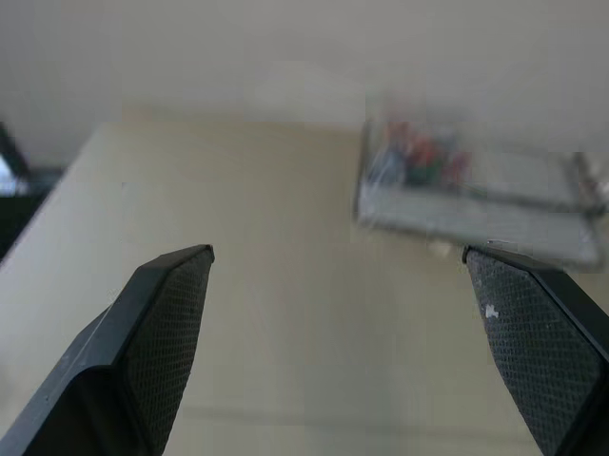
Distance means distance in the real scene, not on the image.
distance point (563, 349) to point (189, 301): 7.4 centimetres
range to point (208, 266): 9.9 centimetres
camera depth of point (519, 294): 7.7 centimetres
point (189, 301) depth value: 8.5 centimetres
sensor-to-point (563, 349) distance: 6.5 centimetres
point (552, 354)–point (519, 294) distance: 1.4 centimetres
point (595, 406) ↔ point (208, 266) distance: 8.4 centimetres
